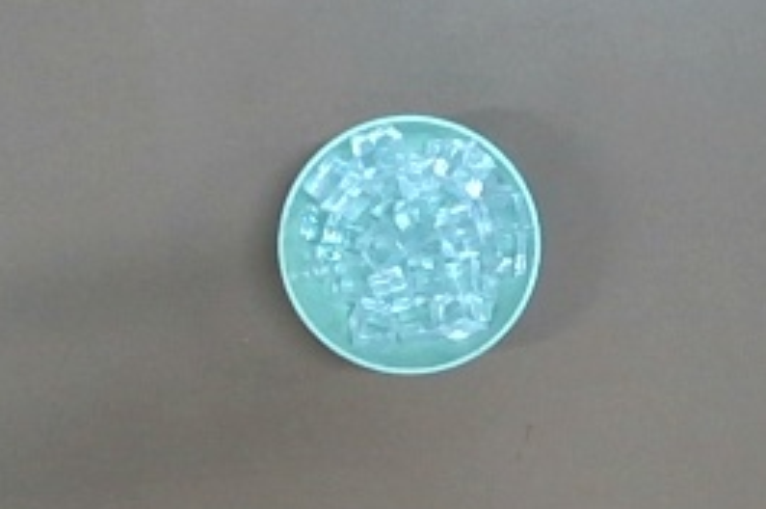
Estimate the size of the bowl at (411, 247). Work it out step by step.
Real span ≈ 13.5 cm
Edges: (278, 245), (541, 245)
Span in pixels = 541 - 278 = 263 px
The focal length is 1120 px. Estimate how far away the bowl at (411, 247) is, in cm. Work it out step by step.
Depth = focal length × real span / span in pixels = 1120 × 13.5 / 263 = 57.5 cm
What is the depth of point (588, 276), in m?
0.625
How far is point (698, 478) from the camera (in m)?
0.641
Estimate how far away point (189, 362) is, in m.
0.637
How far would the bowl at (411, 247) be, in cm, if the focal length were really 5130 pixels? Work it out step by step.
Depth = focal length × real span / span in pixels = 5130 × 13.5 / 263 = 263.3 cm
